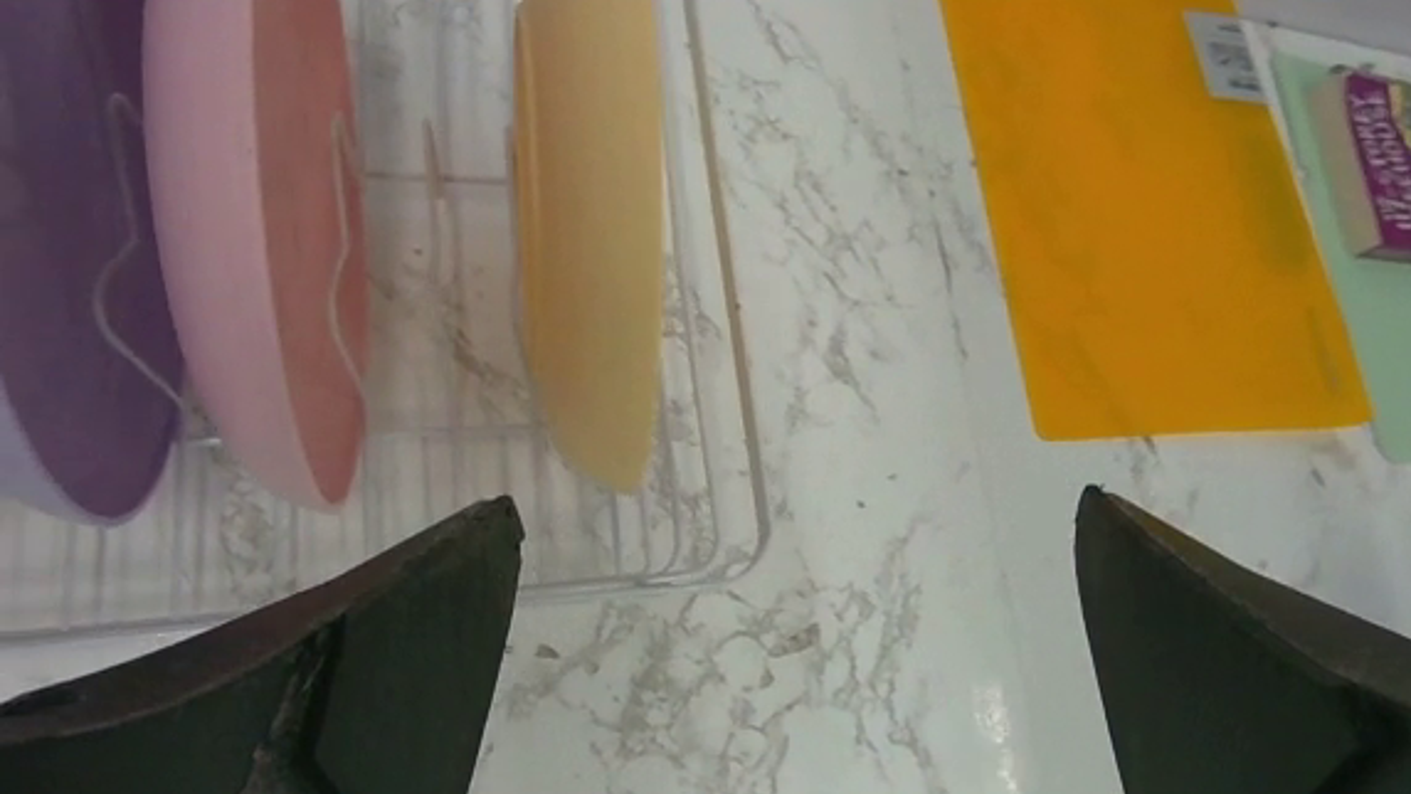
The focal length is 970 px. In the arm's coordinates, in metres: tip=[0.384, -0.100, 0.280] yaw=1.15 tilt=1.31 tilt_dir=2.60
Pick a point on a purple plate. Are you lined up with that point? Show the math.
Purple plate: pixel (62, 176)
Going straight down, the gripper lands at: (537, 700)
Offset right in the image ≈ -0.160 m
Offset up in the image ≈ 0.123 m
Image right, in the arm's axes = (cos(yaw), sin(yaw)) = (cos(1.15), sin(1.15)) = (0.408, 0.913)
Image up, in the arm's axes = (-sin(yaw), cos(yaw)) = (-0.913, 0.408)
Move = offset right · image right + offset up · image up = -0.160 · (0.408, 0.913) + 0.123 · (-0.913, 0.408) = (-0.178, -0.096) m
Target = tip + move = (0.384, -0.100) + (-0.178, -0.096) = (0.206, -0.196) m
Length of the move = √((-0.178)² + (-0.096)²) = 0.202 m
Lined up (within 0.02 m)? 0.202 ≥ 0.02, so no
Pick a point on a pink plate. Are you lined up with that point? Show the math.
Pink plate: pixel (247, 176)
Going straight down, the gripper lands at: (537, 700)
Offset right in the image ≈ -0.098 m
Offset up in the image ≈ 0.082 m
Image right, in the arm's axes = (cos(yaw), sin(yaw)) = (cos(1.15), sin(1.15)) = (0.408, 0.913)
Image up, in the arm's axes = (-sin(yaw), cos(yaw)) = (-0.913, 0.408)
Move = offset right · image right + offset up · image up = -0.098 · (0.408, 0.913) + 0.082 · (-0.913, 0.408) = (-0.115, -0.056) m
Target = tip + move = (0.384, -0.100) + (-0.115, -0.056) = (0.269, -0.156) m
Length of the move = √((-0.115)² + (-0.056)²) = 0.128 m
Lined up (within 0.02 m)? 0.128 ≥ 0.02, so no
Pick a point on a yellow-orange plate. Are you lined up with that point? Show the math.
Yellow-orange plate: pixel (593, 200)
Going straight down, the gripper lands at: (537, 700)
Offset right in the image ≈ -0.025 m (measured in the arm's xy plane; from this camera angle, the point appears right of the landing spot)
Offset up in the image ≈ 0.100 m
Image right, in the arm's axes = (cos(yaw), sin(yaw)) = (cos(1.15), sin(1.15)) = (0.408, 0.913)
Image up, in the arm's axes = (-sin(yaw), cos(yaw)) = (-0.913, 0.408)
Move = offset right · image right + offset up · image up = -0.025 · (0.408, 0.913) + 0.100 · (-0.913, 0.408) = (-0.102, 0.018) m
Target = tip + move = (0.384, -0.100) + (-0.102, 0.018) = (0.282, -0.082) m
Length of the move = √((-0.102)² + 0.018²) = 0.104 m
Lined up (within 0.02 m)? 0.104 ≥ 0.02, so no
